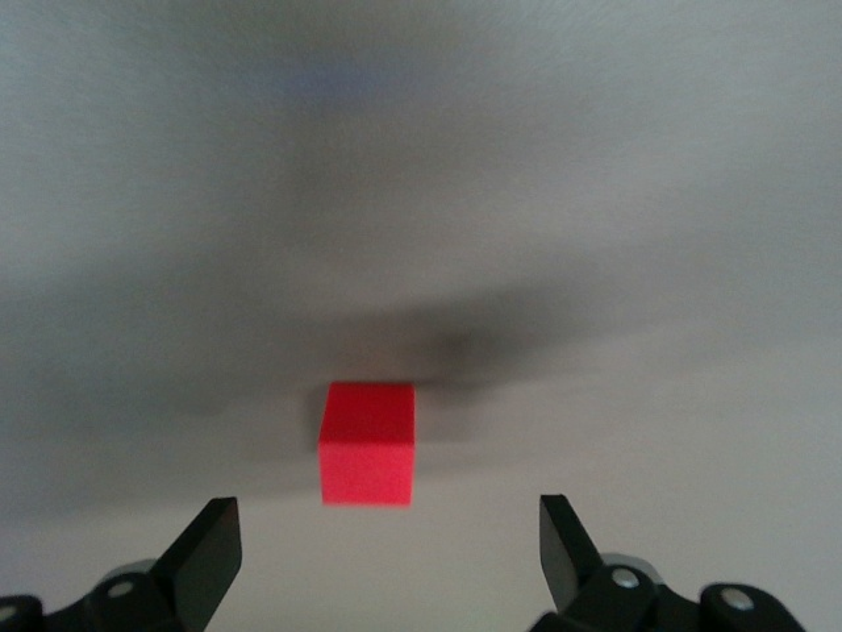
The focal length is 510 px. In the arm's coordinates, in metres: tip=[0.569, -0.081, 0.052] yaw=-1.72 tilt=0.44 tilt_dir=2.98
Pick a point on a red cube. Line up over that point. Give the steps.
Red cube: at (369, 445)
Spot straight below the gripper: (395, 423)
Offset right in the picture ≈ -0.010 m
Offset up in the picture ≈ -0.003 m
Picture right, in the arm's axes = (cos(yaw), sin(yaw)) = (cos(-1.72), sin(-1.72)) = (-0.149, -0.989)
Picture up, in the arm's axes = (-sin(yaw), cos(yaw)) = (0.989, -0.149)
Move = offset right × picture right + offset up × picture up = -0.010 × (-0.149, -0.989) + (-0.003) × (0.989, -0.149) = (-0.001, 0.010) m
New position = tip + move = (0.569, -0.081) + (-0.001, 0.010) = (0.568, -0.071) m
Distance to move = √((-0.001)² + 0.010²) = 0.010 m
Lined up before moving (within 0.02 m)? 0.010 < 0.02, so yes
